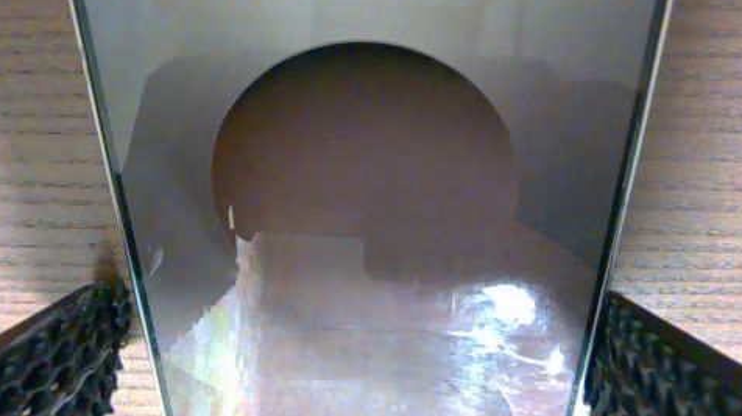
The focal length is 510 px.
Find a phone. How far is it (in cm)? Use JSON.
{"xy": [371, 21], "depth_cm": 6.8}
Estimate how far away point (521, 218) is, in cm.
7.9
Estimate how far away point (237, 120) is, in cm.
7.4
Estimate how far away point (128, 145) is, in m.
0.076
